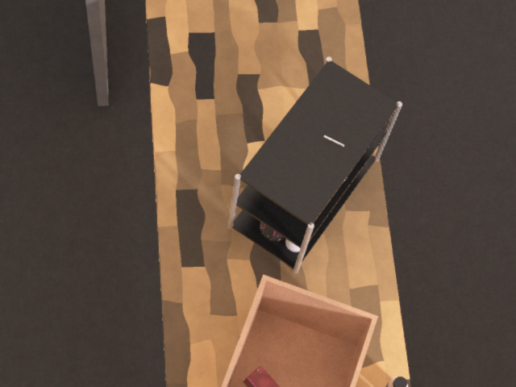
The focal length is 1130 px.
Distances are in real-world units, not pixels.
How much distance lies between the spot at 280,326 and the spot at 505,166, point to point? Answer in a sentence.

It's about 1.29 m.

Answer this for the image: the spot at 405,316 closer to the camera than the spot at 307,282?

No

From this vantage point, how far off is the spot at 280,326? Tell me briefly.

Looks like 2.61 m.

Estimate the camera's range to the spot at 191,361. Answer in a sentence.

I'd estimate 2.56 m.

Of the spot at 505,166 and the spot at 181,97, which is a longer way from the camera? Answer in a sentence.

I think the spot at 505,166.

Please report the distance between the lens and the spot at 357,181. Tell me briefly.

Roughly 2.76 m from the viewpoint.

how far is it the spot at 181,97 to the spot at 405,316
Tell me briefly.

Close to 1.03 m.

